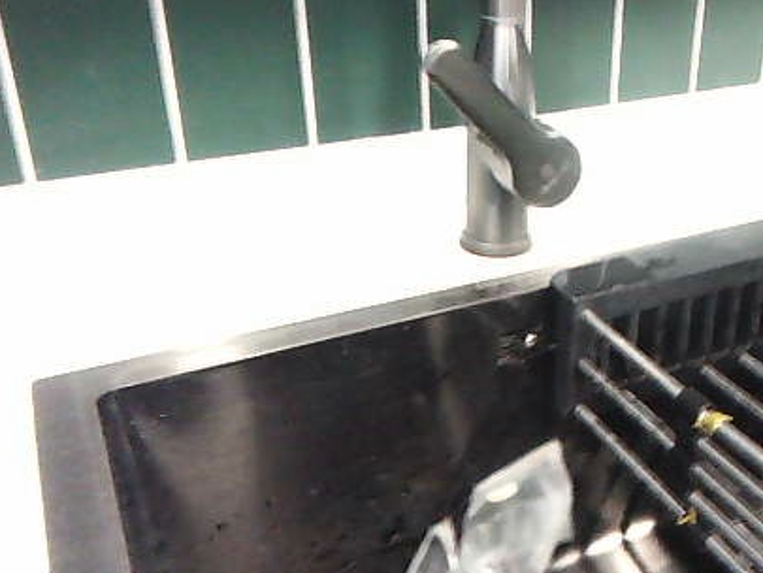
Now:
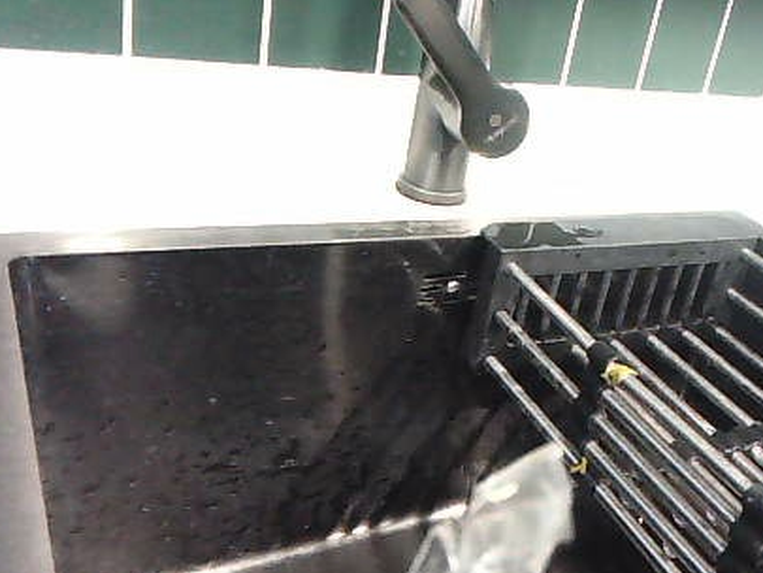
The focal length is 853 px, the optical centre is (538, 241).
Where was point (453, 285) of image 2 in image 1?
[531, 339]
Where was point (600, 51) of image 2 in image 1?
[647, 62]
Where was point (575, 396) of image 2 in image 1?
[671, 445]
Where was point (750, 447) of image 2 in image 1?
out of view
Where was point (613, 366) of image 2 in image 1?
[705, 415]
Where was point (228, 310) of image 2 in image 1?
[313, 404]
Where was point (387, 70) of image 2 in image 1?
[434, 125]
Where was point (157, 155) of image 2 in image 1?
[226, 252]
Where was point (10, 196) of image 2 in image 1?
[93, 324]
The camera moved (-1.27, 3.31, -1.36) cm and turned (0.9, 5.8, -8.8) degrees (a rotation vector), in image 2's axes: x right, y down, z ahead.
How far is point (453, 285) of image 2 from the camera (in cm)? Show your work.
Same point in image 1: (531, 339)
Lens distortion: small
Corrected for the turn = (531, 339) rotated by (-0.9, -5.8, 8.8) degrees = (428, 344)
Disparity in y = 344 - 285 = 59 px
Pixels from centre = 344 - 241 = 103 px
Depth = (focal length * move down - pixels from centre * move ahead) / disparity = (853 * 3.31 - 103 * (-1.36)) / 59 = (2823.43 - (-140.08)) / 59 = 2963.51 / 59 = 50.2 cm
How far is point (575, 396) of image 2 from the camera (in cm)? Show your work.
Same point in image 1: (671, 445)
Lens distortion: small
Corrected for the turn = (671, 445) rotated by (-0.9, -5.8, 8.8) degrees = (551, 469)
Disparity in y = 469 - 396 = 73 px
Pixels from centre = 469 - 241 = 228 px
Depth = (focal length * move down - pixels from centre * move ahead) / disparity = (853 * 3.31 - 228 * (-1.36)) / 73 = (2823.43 - (-310.08)) / 73 = 3133.51 / 73 = 42.9 cm
